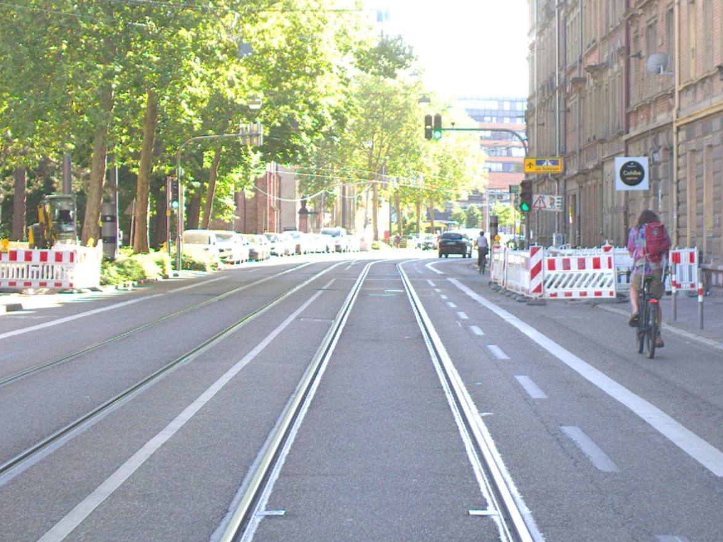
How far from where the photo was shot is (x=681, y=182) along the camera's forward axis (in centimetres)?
5578

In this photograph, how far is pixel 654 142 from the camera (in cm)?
6157

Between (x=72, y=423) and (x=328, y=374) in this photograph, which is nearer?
(x=72, y=423)

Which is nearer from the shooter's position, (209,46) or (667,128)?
(209,46)

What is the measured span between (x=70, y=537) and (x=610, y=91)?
2649 inches

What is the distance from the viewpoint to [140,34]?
5223 centimetres

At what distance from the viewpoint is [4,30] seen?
50.6 meters

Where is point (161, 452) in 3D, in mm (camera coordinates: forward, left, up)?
(14482, 1360, -1228)

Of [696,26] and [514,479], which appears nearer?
[514,479]

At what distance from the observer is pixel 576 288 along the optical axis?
45.6 meters

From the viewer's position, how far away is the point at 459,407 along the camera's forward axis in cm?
1853

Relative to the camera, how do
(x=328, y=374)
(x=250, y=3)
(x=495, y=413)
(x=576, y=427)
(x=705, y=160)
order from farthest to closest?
1. (x=250, y=3)
2. (x=705, y=160)
3. (x=328, y=374)
4. (x=495, y=413)
5. (x=576, y=427)

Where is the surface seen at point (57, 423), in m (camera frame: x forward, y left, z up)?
(16.68, 2.38, -1.19)

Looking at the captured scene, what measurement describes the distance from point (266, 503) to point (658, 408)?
7160 mm

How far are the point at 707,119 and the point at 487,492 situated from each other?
3877 centimetres

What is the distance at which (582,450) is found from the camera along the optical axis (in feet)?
48.9

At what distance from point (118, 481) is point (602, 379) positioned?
9945 mm

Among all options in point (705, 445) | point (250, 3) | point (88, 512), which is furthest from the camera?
point (250, 3)

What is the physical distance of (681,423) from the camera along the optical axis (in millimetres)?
17290

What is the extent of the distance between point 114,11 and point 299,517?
39.4 metres

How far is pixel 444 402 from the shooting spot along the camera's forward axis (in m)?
19.3

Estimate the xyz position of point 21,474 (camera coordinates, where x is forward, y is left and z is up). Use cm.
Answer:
(1337, 214, -127)

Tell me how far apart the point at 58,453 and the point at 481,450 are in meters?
2.97
